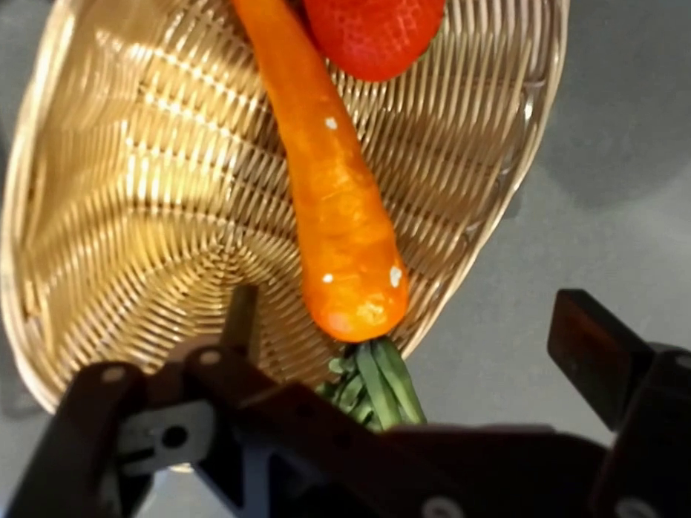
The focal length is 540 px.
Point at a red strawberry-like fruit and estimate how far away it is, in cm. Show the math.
Location: (374, 29)
Endpoints: (311, 33), (436, 33)
Apparent size = 436 - 311 = 125 px
Physical size ≈ 4.0 cm
Distance from the camera = focal length · physical size / apparent size = 540 · 4.0 / 125 = 17.3 cm
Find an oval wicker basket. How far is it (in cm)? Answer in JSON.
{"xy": [166, 229], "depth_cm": 21.2}
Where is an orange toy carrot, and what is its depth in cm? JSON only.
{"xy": [338, 229], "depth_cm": 18.8}
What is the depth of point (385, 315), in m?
0.197
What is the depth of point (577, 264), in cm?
33.3
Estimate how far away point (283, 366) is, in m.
0.228
